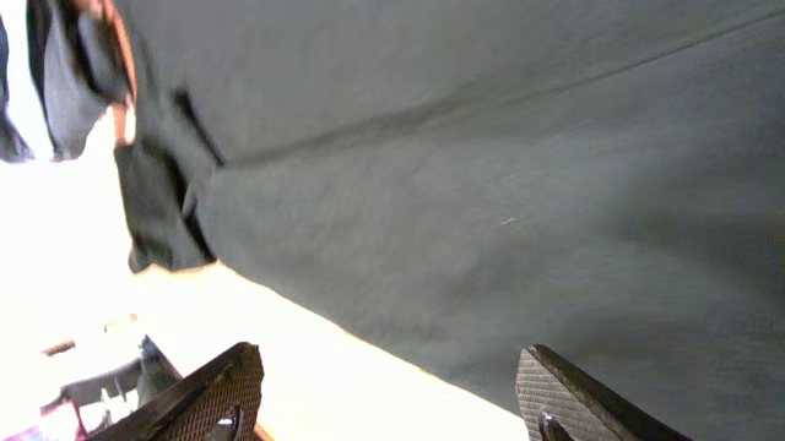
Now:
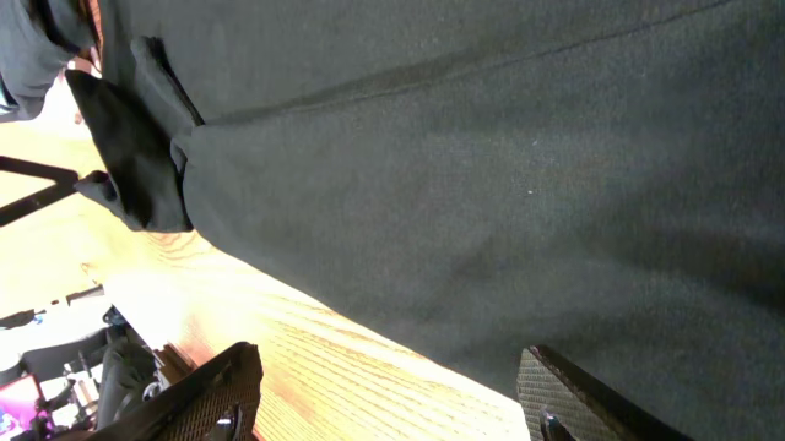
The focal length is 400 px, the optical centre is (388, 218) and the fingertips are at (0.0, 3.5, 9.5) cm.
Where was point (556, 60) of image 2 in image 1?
[522, 106]
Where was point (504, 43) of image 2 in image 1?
[477, 91]
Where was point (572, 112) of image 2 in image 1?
[540, 149]
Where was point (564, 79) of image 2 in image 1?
[528, 122]
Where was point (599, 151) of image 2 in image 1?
[567, 183]
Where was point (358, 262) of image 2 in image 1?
[365, 287]
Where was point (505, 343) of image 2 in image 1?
[499, 357]
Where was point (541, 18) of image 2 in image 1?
[508, 70]
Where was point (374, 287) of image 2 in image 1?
[380, 310]
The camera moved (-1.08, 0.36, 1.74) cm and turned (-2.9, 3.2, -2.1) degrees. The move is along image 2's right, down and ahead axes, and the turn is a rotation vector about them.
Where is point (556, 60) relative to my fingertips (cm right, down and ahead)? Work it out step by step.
Match in image 1: (522, 106)
Lens distortion: small
Corrected for the turn = (522, 106) rotated by (2.9, -3.2, 2.1) degrees = (504, 91)
Parallax in x = 504 - 556 = -52 px
Pixels from centre = 504 - 388 = 116 px
Depth = (focal length * move right - pixels from centre * move ahead) / parallax = (400 * (-1.08) - 116 * 1.74) / (-52) = (-432 - 201.84) / (-52) = -633.84 / (-52) = 12.2 cm
Right of the camera = (x - centre x) * depth / focal length = (556 - 388) * 12.2 / 400 = 5.1 cm
Down from the camera = (y - centre y) * depth / focal length = (60 - 218) * 12.2 / 400 = -4.8 cm
Offset = (right, down, depth) - fingertips = (5.1, -4.8, 12.2) - (0.0, 3.5, 9.5) = (5.1, -8.3, 2.7) cm
Would the fingertips close on that exact spot? no
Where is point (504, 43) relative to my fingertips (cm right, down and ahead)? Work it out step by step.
Match in image 1: (477, 91)
Lens distortion: small
Corrected for the turn = (477, 91) rotated by (2.9, -3.2, 2.1) degrees = (460, 73)
Parallax in x = 460 - 504 = -44 px
Pixels from centre = 460 - 388 = 72 px
Depth = (focal length * move right - pixels from centre * move ahead) / parallax = (400 * (-1.08) - 72 * 1.74) / (-44) = (-432 - 125.28) / (-44) = -557.28 / (-44) = 12.7 cm
Right of the camera = (x - centre x) * depth / focal length = (504 - 388) * 12.7 / 400 = 3.7 cm
Down from the camera = (y - centre y) * depth / focal length = (43 - 218) * 12.7 / 400 = -5.6 cm
Offset = (right, down, depth) - fingertips = (3.7, -5.6, 12.7) - (0.0, 3.5, 9.5) = (3.7, -9.1, 3.2) cm
Would the fingertips close on that exact spot? no
